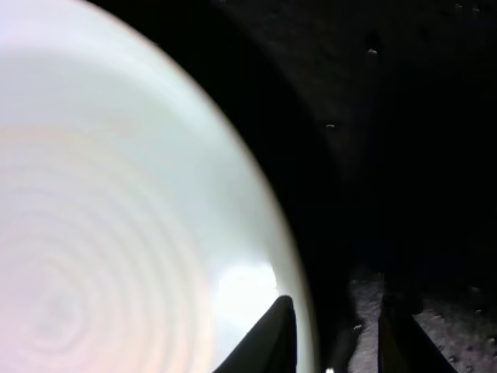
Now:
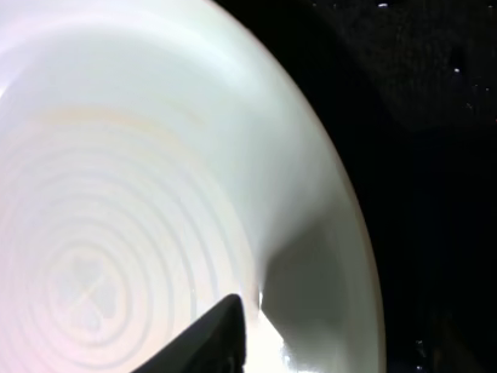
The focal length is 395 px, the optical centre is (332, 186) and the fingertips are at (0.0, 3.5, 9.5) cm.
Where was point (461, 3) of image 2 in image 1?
out of view
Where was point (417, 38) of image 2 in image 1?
[332, 20]
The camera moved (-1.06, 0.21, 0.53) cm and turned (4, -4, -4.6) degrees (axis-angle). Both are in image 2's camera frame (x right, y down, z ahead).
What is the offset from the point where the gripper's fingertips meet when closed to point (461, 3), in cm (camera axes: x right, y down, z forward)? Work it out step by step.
Match in image 1: out of view, so can't triangulate
Depth by eye ~ 9.4 cm
Right of the camera = (x - centre x) * depth / focal length = (461 - 332) * 9.4 / 395 = 3.1 cm
Down from the camera = (y - centre y) * depth / focal length = (3 - 186) * 9.4 / 395 = -4.4 cm
From the fingertips = (right, down, depth) - fingertips = (3.1, -4.4, 9.4) - (0.0, 3.5, 9.5) = (3.1, -7.9, -0.1) cm
Between the fingers? no
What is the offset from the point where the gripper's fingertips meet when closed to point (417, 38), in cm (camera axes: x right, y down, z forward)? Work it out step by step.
Match in image 1: (332, 20)
Lens distortion: small
With the camera's turn undone = (332, 20) rotated by (-4, 4, 4.6) degrees = (371, 53)
Disparity in x = 371 - 417 = -46 px
Pixels from centre = 371 - 332 = 39 px
Depth = (focal length * move right - pixels from centre * move ahead) / disparity = (395 * (-1.06) - 39 * 0.53) / (-46) = (-418.7 - 20.67) / (-46) = -439.37 / (-46) = 9.6 cm
Right of the camera = (x - centre x) * depth / focal length = (417 - 332) * 9.6 / 395 = 2.1 cm
Down from the camera = (y - centre y) * depth / focal length = (38 - 186) * 9.6 / 395 = -3.6 cm
From the fingertips = (right, down, depth) - fingertips = (2.1, -3.6, 9.6) - (0.0, 3.5, 9.5) = (2.1, -7.1, 0.1) cm
Between the fingers? no
